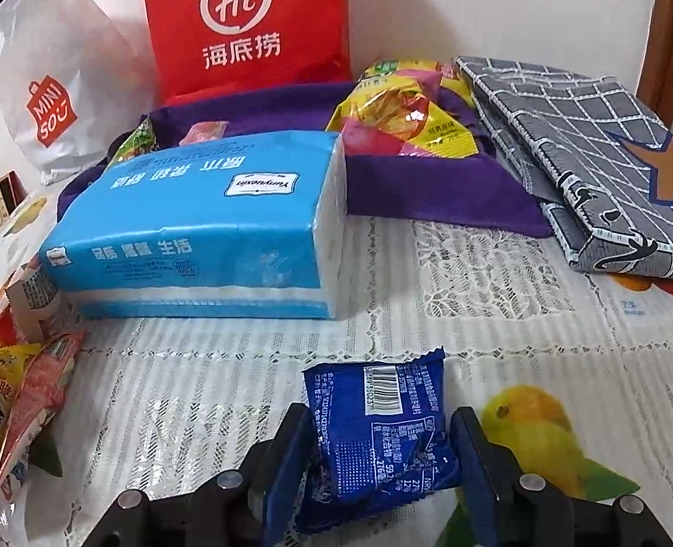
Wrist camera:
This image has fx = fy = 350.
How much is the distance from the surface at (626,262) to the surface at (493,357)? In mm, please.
~103 millimeters
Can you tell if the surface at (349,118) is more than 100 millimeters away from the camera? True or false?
True
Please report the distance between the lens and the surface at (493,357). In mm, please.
~132 millimeters
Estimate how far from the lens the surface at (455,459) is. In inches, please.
~3.5 inches
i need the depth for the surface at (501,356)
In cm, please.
~13.2 centimeters
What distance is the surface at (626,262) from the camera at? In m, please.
~0.143 meters
